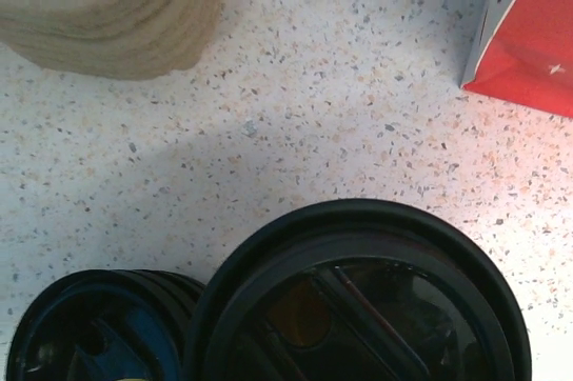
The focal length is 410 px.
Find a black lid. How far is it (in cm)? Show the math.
Position in the image: (359, 360)
Edge pixels: (186, 352), (529, 352)
Apparent span = 529 − 186 = 343 px
Physical span ≈ 8.2 cm
Depth = focal length × physical span ÷ apparent span = 410 × 8.2 ÷ 343 = 9.8 cm
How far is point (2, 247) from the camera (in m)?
0.220
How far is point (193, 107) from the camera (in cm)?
21.6
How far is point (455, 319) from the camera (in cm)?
9.3
